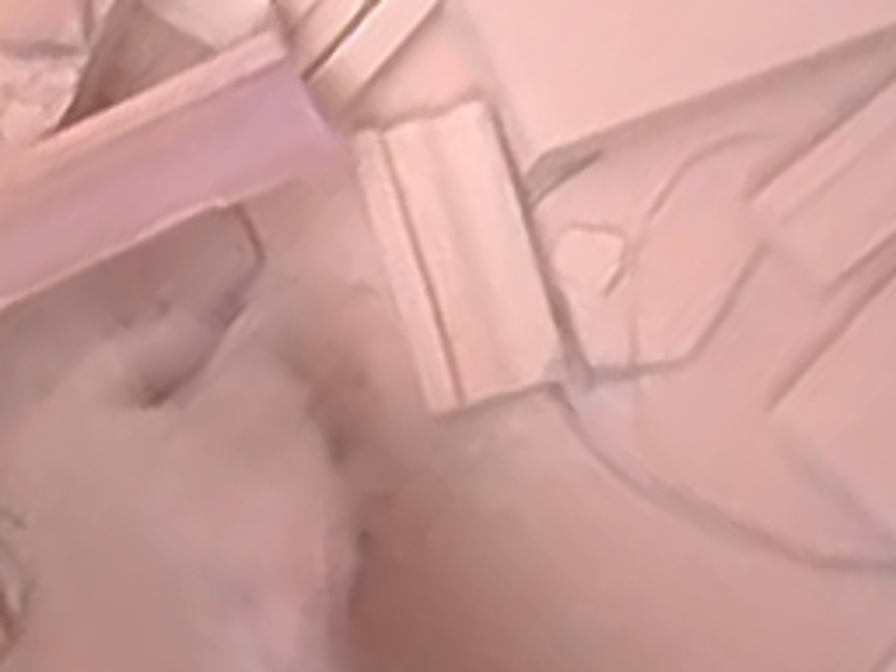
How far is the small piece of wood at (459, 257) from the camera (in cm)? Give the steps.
Edges: (416, 118), (502, 400)
True size ~ 8.8 cm
Size in pixels = sqrt((502 - 416)**2 + (400 - 118)**2) = 295 px
Focal length ~ 1970 px
Depth = focal length * true size / size in pixels = 1970 * 8.8 / 295 = 58.8 cm
